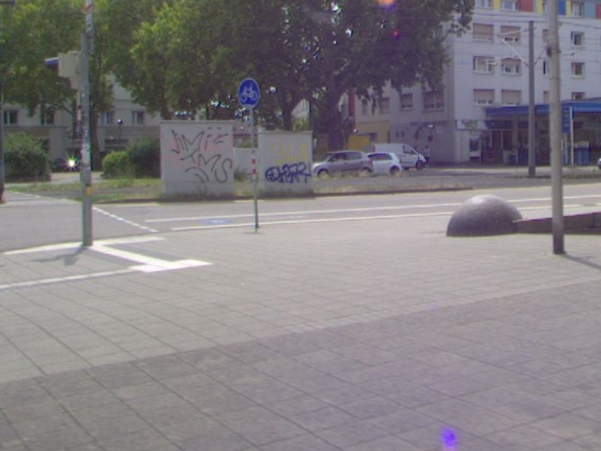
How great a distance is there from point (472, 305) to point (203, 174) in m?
19.4

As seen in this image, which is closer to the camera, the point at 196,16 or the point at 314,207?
the point at 314,207

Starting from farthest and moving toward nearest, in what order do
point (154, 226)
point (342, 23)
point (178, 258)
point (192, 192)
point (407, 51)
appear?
point (342, 23) → point (407, 51) → point (192, 192) → point (154, 226) → point (178, 258)

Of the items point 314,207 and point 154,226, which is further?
point 314,207

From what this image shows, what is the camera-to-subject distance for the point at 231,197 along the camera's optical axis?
26.0 metres

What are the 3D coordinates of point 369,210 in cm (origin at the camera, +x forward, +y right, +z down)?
(2282, 182, -39)

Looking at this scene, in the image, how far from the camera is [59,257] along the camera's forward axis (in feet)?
45.4

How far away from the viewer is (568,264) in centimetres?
946

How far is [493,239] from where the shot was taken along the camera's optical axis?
1264 cm

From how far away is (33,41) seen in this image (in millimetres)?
76828

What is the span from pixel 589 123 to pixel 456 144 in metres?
11.7

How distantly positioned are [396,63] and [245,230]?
39.6 metres

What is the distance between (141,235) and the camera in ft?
56.8

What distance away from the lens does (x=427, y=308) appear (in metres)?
7.42

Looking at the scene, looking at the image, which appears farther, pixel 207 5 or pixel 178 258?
pixel 207 5

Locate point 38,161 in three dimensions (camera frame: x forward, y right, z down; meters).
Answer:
(50.67, -14.16, -3.47)

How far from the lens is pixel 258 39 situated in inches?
2160

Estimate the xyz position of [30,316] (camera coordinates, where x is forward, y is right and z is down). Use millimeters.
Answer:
(8225, -2337, 758)

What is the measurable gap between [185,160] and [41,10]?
5604 centimetres

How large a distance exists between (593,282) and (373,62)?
47713 mm

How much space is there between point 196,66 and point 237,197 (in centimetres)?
3323

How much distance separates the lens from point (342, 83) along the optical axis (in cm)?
6378

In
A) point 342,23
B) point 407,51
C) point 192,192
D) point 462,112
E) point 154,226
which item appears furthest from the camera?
point 462,112
